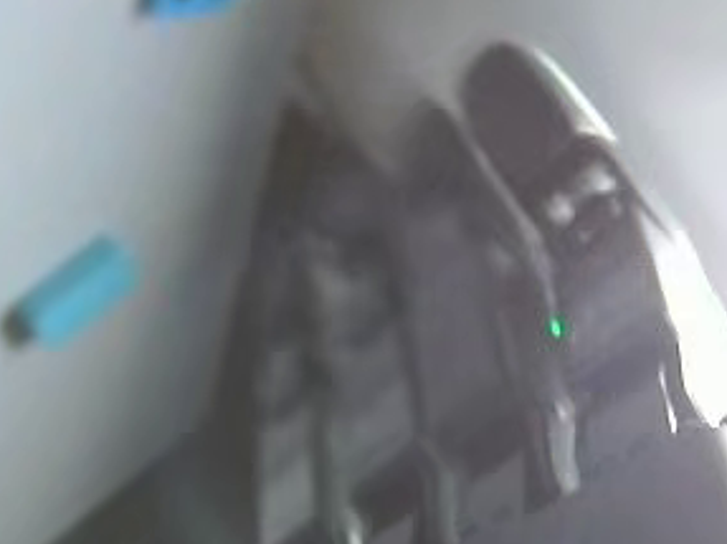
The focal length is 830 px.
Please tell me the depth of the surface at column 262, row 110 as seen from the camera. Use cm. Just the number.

48

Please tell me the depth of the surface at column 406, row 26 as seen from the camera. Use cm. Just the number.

50

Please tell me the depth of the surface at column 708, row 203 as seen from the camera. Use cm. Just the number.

43

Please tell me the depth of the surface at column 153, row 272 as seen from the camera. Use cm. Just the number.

50

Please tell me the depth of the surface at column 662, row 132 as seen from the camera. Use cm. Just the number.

43

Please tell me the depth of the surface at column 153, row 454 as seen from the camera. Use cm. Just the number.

69

